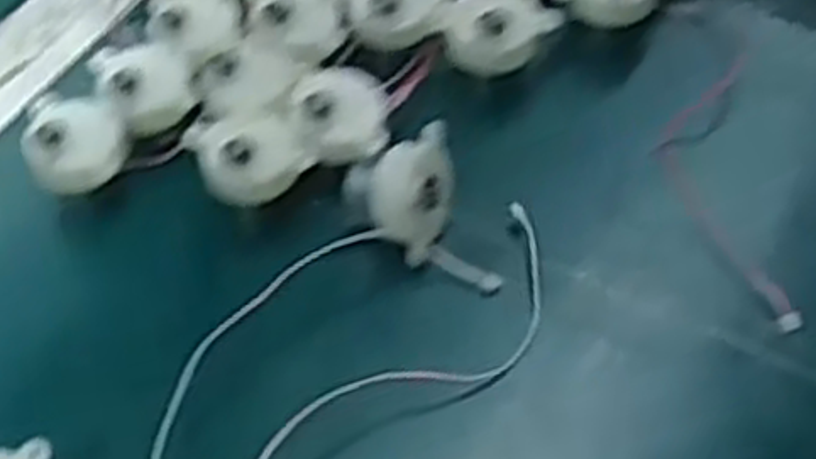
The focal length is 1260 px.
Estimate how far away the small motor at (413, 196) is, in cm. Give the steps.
Endpoints: (427, 123), (489, 294)
Actual size ≈ 6.0 cm
Apparent size = √((489 − 427)² + (294 − 123)²) = 182 px
Distance = focal length × actual size / apparent size = 1260 × 6.0 / 182 = 41.5 cm
